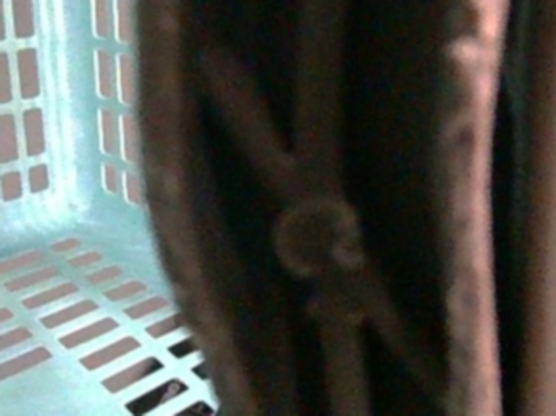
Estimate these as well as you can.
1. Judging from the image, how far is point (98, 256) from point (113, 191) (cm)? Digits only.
3.3
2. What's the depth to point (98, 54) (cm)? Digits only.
33.8
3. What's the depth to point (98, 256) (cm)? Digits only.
34.6
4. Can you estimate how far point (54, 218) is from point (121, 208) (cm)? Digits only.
3.3
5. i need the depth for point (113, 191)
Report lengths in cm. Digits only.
35.9
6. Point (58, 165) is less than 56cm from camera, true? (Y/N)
Y
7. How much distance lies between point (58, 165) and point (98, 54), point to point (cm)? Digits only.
5.8
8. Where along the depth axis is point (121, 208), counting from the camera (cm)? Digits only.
35.9
